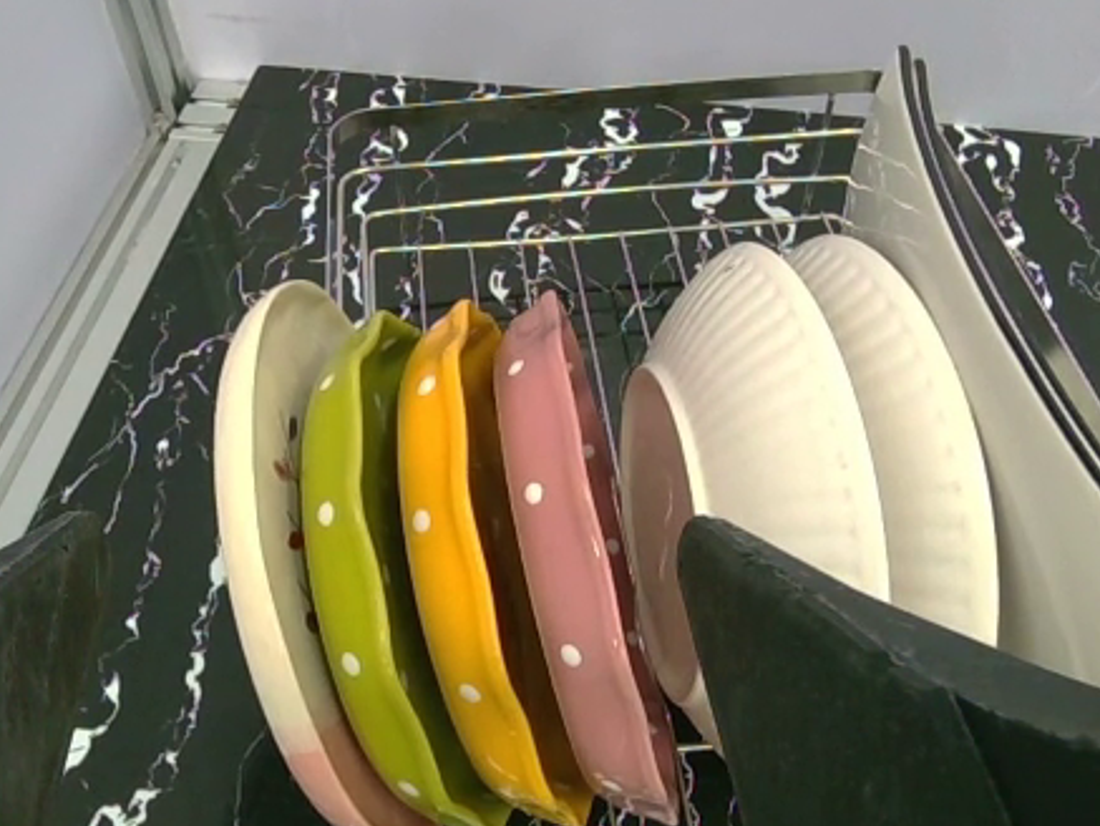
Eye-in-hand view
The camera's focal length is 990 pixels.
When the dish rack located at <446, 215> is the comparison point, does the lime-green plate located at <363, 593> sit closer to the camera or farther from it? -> closer
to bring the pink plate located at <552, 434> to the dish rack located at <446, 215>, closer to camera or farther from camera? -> farther
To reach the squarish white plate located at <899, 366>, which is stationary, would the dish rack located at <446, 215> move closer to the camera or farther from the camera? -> closer
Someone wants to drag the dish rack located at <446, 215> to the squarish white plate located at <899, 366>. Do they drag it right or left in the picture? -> right
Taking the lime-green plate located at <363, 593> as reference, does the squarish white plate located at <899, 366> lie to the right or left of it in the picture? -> right
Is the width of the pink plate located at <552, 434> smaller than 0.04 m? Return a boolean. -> true
